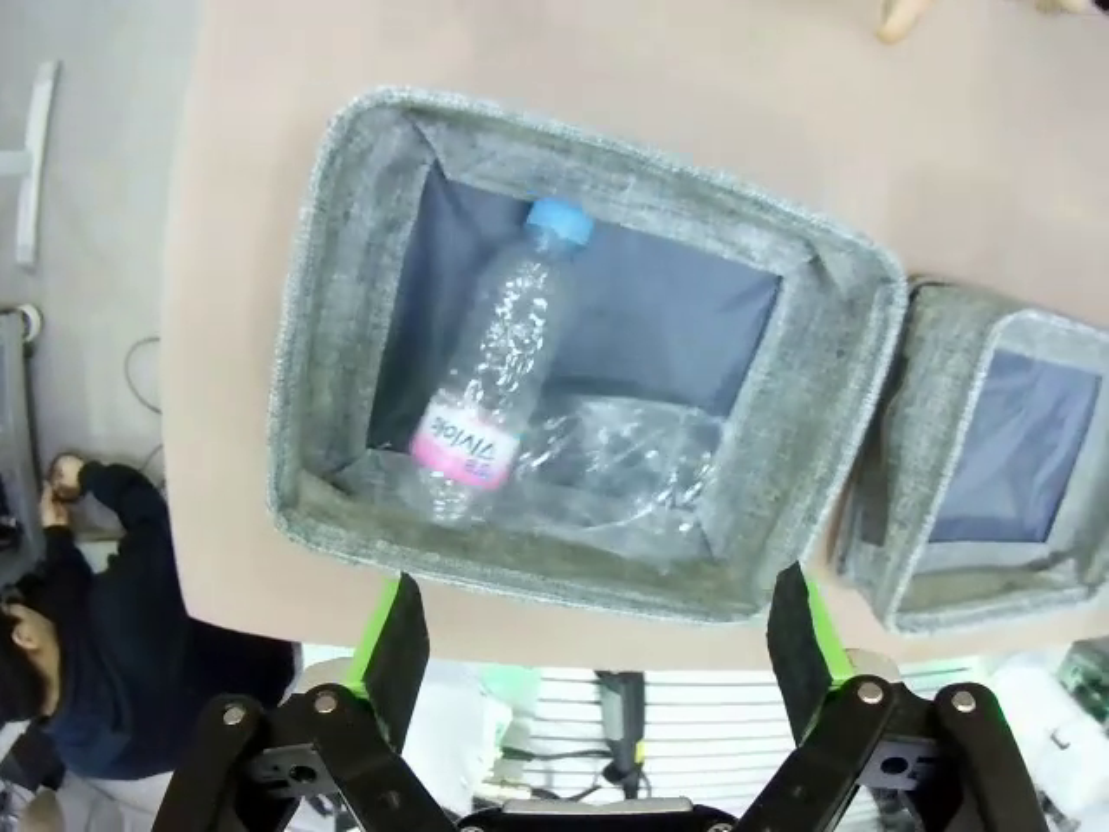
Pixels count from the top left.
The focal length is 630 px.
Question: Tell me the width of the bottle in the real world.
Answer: About 4.7cm.

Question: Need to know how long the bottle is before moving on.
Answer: 19.5cm, roughly.

